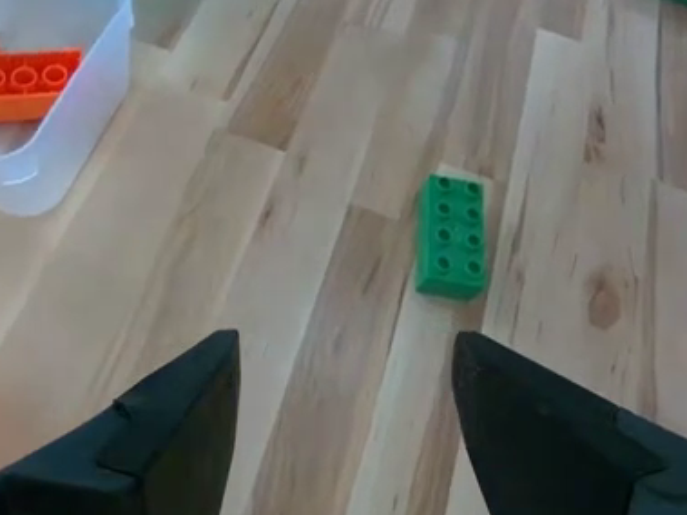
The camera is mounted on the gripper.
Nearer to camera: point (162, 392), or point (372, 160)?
point (162, 392)
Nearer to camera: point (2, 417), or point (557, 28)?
point (2, 417)
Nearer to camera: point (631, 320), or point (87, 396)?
point (87, 396)
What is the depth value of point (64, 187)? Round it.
12 inches
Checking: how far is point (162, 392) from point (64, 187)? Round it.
10 inches
